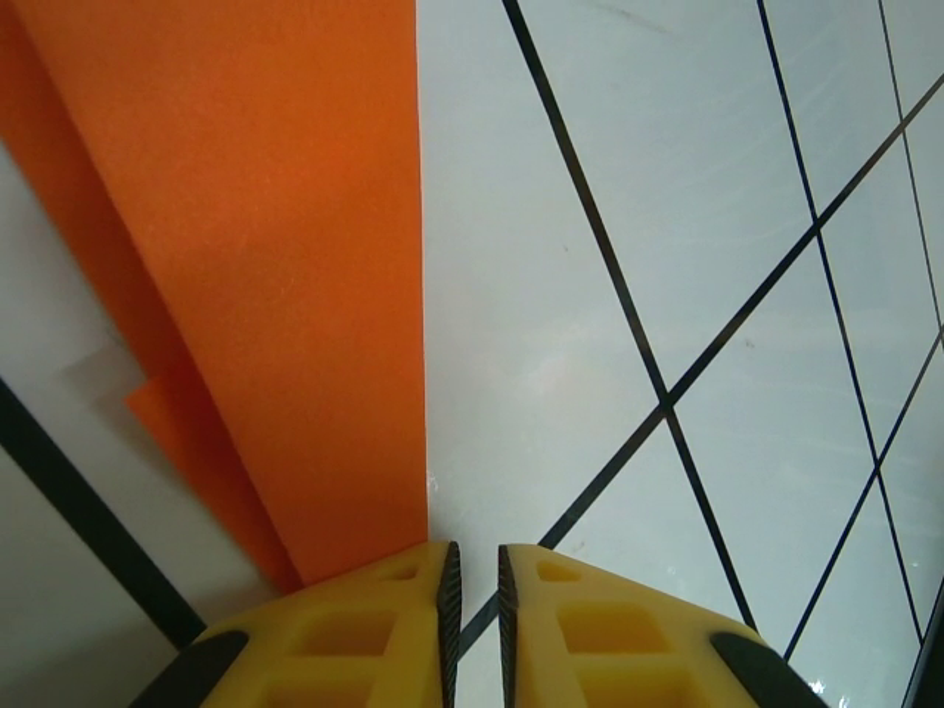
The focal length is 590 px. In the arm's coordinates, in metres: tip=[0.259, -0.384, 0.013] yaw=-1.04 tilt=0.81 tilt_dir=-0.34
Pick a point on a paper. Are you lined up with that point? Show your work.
Paper: pixel (280, 266)
Where the gripper would land if lowered straight down: (452, 559)
Offset right in the picture ≈ -0.033 m
Offset up in the picture ≈ 0.045 m
Picture right, in the arm's axes = (cos(yaw), sin(yaw)) = (cos(-1.04), sin(-1.04)) = (0.506, -0.862)
Picture up, in the arm's axes = (-sin(yaw), cos(yaw)) = (0.862, 0.506)
Move = offset right · picture right + offset up · picture up = -0.033 · (0.506, -0.862) + 0.045 · (0.862, 0.506) = (0.022, 0.051) m
Goal = tip + move = (0.259, -0.384) + (0.022, 0.051) = (0.281, -0.333) m
Length of the move = √(0.022² + 0.051²) = 0.056 m
Lined up (within 0.02 m)? 0.056 ≥ 0.02, so no
